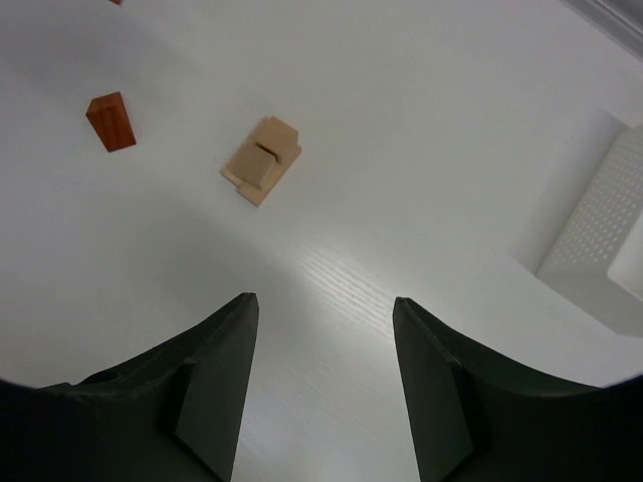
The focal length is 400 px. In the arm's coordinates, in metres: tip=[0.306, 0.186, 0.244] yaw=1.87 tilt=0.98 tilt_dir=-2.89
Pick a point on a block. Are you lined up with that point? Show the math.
Block: pixel (108, 117)
Going straight down, the gripper lands at: (304, 297)
Gap right in the image ~ -0.191 m
Gap up in the image ~ 0.173 m
Image right, in the arm's axes = (cos(yaw), sin(yaw)) = (cos(1.87), sin(1.87)) = (-0.295, 0.956)
Image up, in the arm's axes = (-sin(yaw), cos(yaw)) = (-0.956, -0.295)
Move = gap right * image right + gap up * image up = -0.191 * (-0.295, 0.956) + 0.173 * (-0.956, -0.295) = (-0.109, -0.234) m
Goal = tip + move = (0.306, 0.186) + (-0.109, -0.234) = (0.197, -0.048) m
Length of the move = sqrt((-0.109)**2 + (-0.234)**2) = 0.258 m
Lined up (within 0.02 m)? 0.258 >= 0.02, so no
